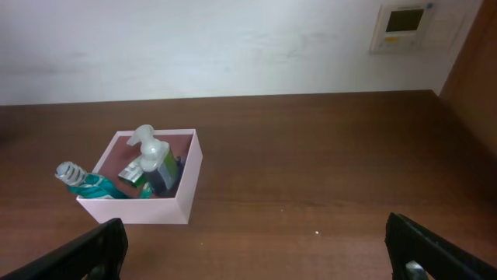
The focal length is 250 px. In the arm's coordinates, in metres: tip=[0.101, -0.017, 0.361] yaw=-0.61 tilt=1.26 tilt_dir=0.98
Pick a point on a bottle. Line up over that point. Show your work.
Bottle: pixel (158, 162)
Spot straight below the gripper: below the image
Error right in the image ~ -0.194 m
Error up in the image ~ 0.291 m
Image right, in the arm's axes = (cos(yaw), sin(yaw)) = (cos(-0.61), sin(-0.61)) = (0.820, -0.573)
Image up, in the arm's axes = (-sin(yaw), cos(yaw)) = (0.573, 0.820)
Move = error right * image right + error up * image up = -0.194 * (0.820, -0.573) + 0.291 * (0.573, 0.820) = (0.008, 0.350) m
New position = tip + move = (0.101, -0.017) + (0.008, 0.350) = (0.109, 0.333) m
Length of the move = sqrt(0.008**2 + 0.350**2) = 0.350 m
Lined up before the move (within 0.02 m)? 0.350 >= 0.02, so no
